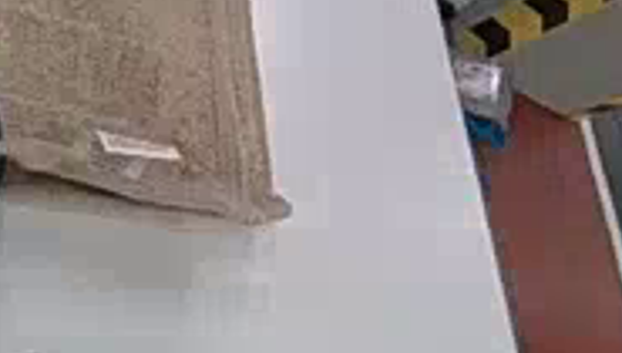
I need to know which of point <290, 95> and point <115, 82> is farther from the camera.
Point <290, 95>

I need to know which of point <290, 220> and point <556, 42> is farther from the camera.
Point <556, 42>

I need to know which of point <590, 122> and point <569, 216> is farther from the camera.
Point <590, 122>

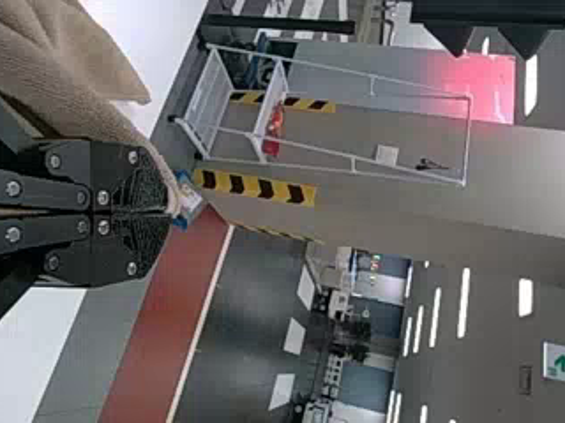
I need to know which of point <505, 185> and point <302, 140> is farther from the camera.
Point <302, 140>

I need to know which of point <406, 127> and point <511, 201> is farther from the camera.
Point <406, 127>

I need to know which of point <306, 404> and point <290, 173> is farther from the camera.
Point <306, 404>

